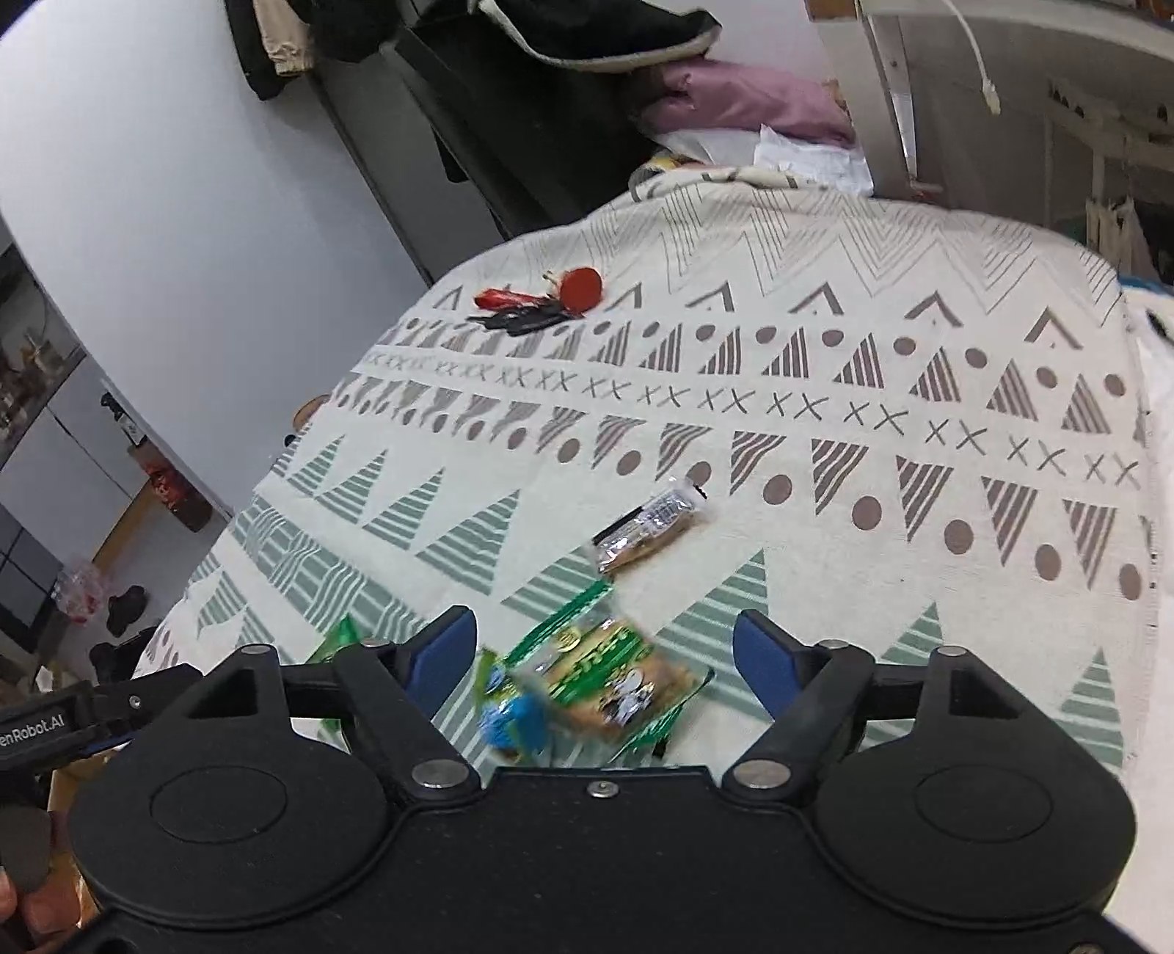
**How long do you think the small snack @ (642, 531) is? No need to be exact.**
Around 62 millimeters

**the small snack @ (642, 531) how wide
No need to be exact.**
Around 22 millimeters

